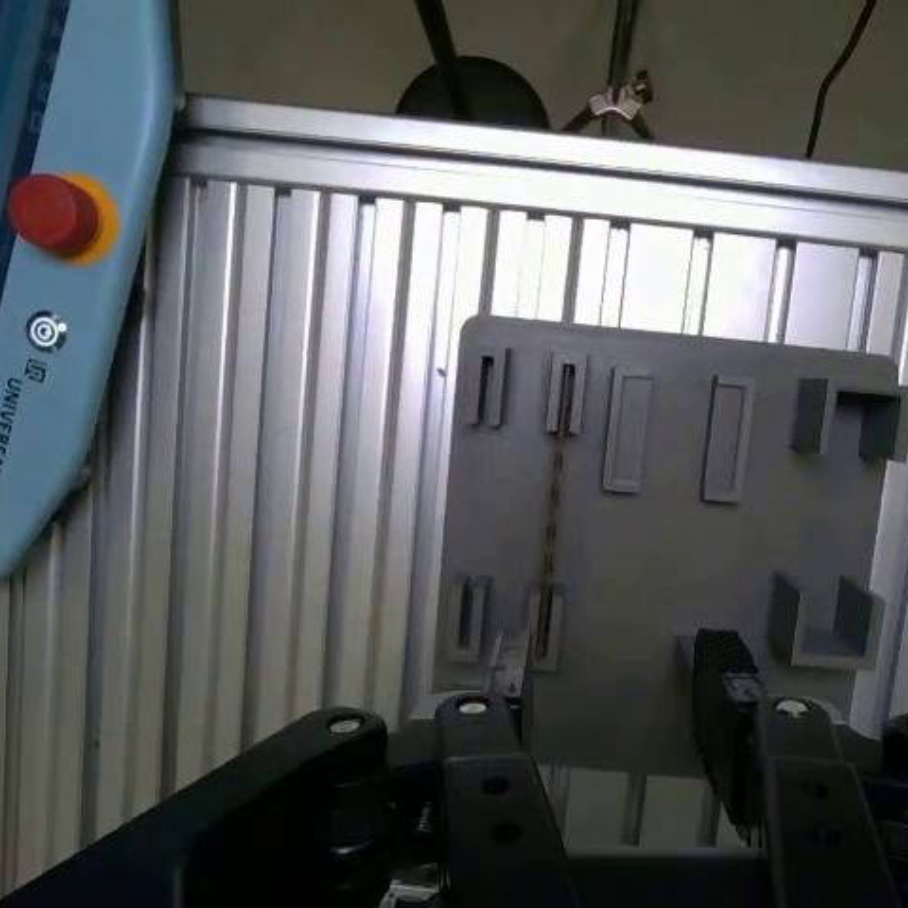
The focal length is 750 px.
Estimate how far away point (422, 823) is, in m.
0.106
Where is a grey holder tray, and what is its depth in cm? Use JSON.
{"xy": [721, 483], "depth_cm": 34.7}
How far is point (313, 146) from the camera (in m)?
0.347
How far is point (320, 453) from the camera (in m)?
0.360
